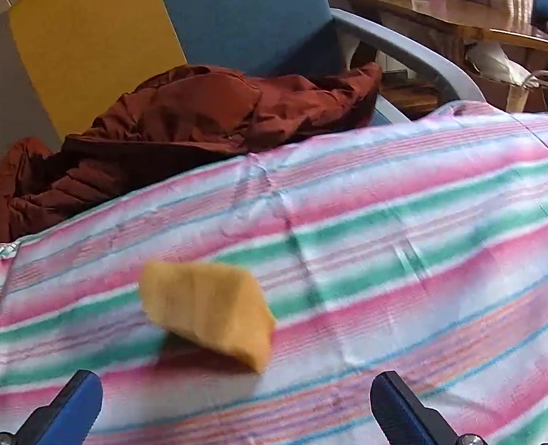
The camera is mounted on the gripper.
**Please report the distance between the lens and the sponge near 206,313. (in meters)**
Around 0.14 m.

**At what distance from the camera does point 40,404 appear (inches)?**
I'd say 7 in.

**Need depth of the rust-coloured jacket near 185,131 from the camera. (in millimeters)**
Roughly 381 mm from the viewpoint.

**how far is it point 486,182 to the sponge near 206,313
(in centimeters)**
About 26 cm.

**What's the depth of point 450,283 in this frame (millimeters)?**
I'd say 192 mm.

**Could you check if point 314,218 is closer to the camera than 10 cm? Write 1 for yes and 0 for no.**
0

